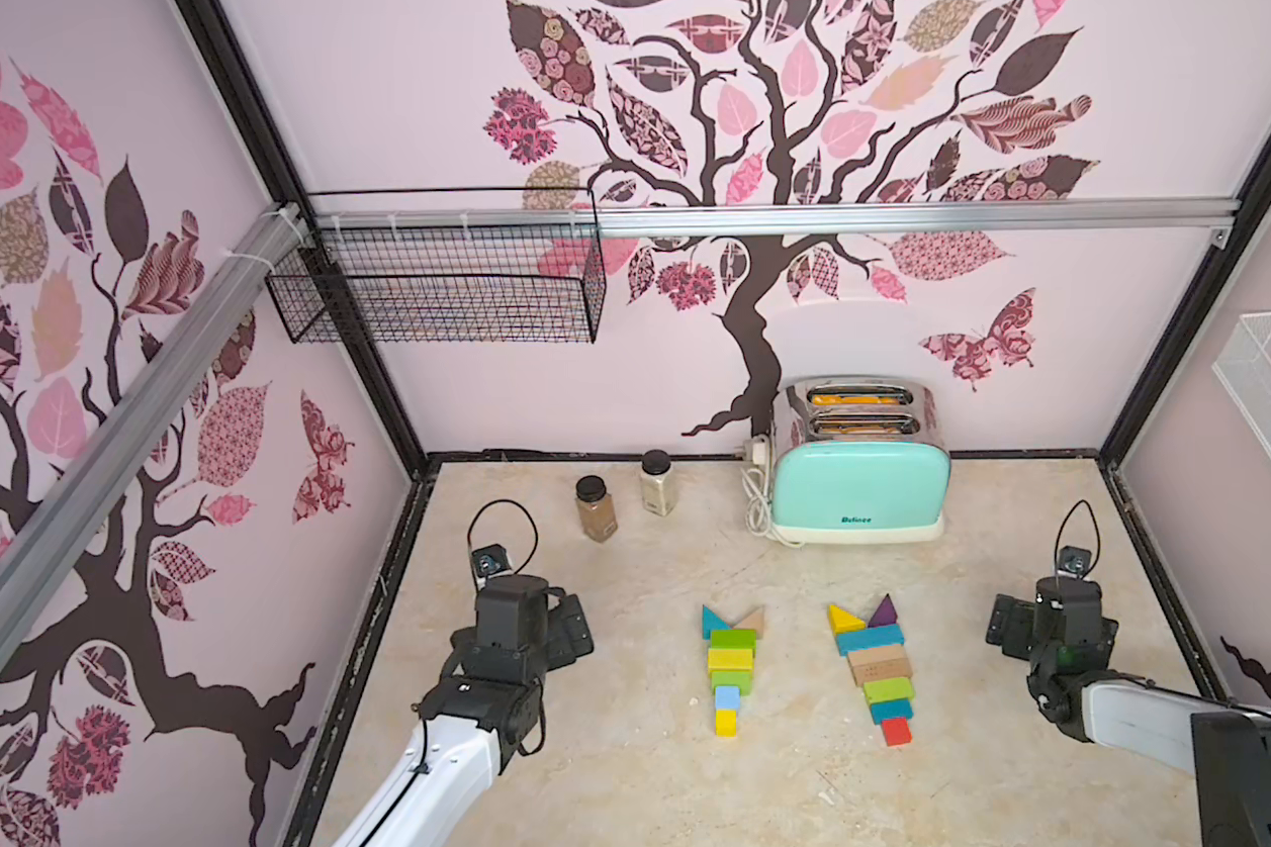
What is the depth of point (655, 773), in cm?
89.8
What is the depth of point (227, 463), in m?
0.819
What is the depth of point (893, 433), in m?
1.032
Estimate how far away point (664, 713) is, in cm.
94.9
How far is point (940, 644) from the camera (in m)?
1.019
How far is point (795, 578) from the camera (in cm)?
109.1
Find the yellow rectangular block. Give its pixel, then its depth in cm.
(718, 661), 96.8 cm
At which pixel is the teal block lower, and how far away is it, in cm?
(883, 711), 94.3 cm
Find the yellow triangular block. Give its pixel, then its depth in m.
(838, 621), 1.008 m
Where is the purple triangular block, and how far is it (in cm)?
(884, 616), 101.1 cm
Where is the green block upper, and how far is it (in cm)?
(720, 641), 101.6 cm
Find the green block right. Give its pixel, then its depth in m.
(875, 689), 0.960 m
